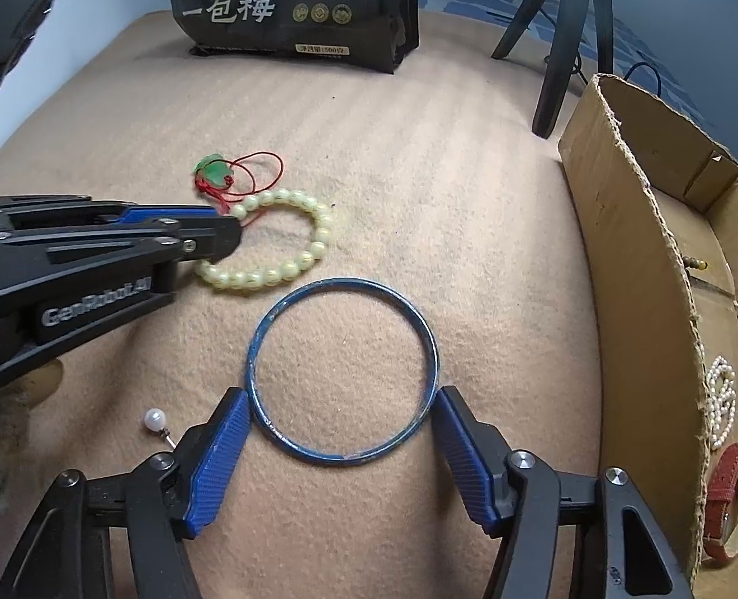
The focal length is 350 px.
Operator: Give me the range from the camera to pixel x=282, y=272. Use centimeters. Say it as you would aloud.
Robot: fourteen centimetres
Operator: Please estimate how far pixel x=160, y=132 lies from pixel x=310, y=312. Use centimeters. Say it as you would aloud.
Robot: eighteen centimetres
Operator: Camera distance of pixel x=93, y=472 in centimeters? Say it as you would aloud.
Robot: ten centimetres
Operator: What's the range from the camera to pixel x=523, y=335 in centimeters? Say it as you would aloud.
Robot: thirteen centimetres
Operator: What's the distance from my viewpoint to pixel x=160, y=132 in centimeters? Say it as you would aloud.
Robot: nineteen centimetres
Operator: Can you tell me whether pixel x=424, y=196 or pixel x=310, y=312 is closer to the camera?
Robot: pixel x=310, y=312
